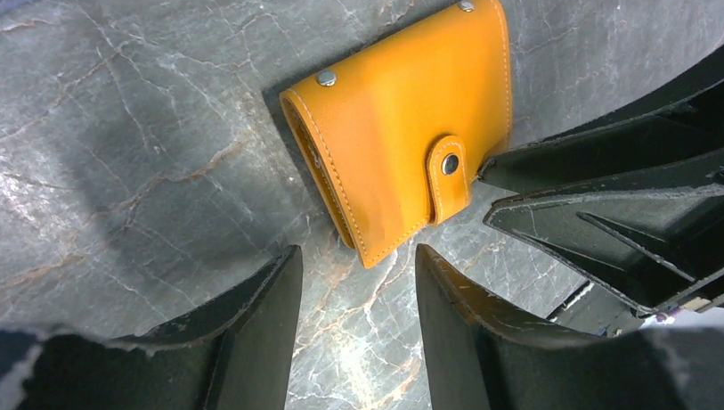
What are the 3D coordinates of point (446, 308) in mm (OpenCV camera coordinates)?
(21, 25, 93)

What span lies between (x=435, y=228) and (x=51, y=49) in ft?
0.534

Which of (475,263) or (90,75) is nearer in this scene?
(90,75)

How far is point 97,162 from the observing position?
0.113 meters

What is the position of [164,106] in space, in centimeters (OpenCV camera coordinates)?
(-6.1, -3.0, 11.8)

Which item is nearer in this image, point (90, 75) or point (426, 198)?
point (90, 75)

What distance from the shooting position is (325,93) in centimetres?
12.7

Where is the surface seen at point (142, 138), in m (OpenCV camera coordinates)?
(-0.067, -0.020, 0.117)

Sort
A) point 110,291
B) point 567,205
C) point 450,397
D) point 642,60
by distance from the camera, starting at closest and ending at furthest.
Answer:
1. point 450,397
2. point 110,291
3. point 567,205
4. point 642,60

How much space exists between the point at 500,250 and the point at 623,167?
83mm

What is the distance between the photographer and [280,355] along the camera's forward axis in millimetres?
107

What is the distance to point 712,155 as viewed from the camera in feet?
0.431

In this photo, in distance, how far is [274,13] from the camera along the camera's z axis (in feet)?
0.424

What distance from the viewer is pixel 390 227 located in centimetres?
16.1

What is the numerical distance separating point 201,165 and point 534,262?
0.219 metres

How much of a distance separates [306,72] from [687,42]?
0.329 metres

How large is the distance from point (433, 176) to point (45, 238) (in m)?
0.133

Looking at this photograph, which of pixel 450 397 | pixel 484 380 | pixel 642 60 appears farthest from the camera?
pixel 642 60

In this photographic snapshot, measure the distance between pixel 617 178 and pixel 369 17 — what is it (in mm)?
112

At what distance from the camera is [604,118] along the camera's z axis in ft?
0.557

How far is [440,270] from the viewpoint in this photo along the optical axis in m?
0.115

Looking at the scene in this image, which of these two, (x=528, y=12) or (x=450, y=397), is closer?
(x=450, y=397)

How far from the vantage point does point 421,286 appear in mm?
134
